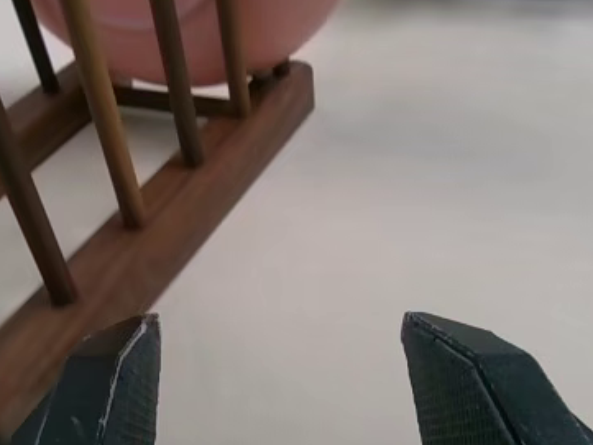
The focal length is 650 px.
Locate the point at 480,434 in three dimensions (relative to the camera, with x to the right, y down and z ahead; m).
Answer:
(0.021, 0.025, 0.076)

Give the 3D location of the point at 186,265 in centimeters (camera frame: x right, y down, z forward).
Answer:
(-3.8, 1.5, 21.9)

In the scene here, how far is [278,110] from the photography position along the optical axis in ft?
0.882

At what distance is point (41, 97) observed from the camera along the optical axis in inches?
11.48

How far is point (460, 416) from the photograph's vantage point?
0.083m

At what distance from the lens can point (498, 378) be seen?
0.077m

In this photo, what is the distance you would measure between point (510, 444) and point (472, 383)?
0.011 metres

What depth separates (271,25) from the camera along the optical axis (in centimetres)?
25.0

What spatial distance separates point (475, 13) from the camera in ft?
1.191

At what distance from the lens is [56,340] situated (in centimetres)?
16.9

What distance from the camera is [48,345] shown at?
0.548ft

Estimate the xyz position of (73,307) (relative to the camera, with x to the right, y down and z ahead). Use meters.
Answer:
(-0.063, 0.024, 0.179)

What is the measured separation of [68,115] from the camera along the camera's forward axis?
0.959ft

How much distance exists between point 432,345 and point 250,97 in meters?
0.181
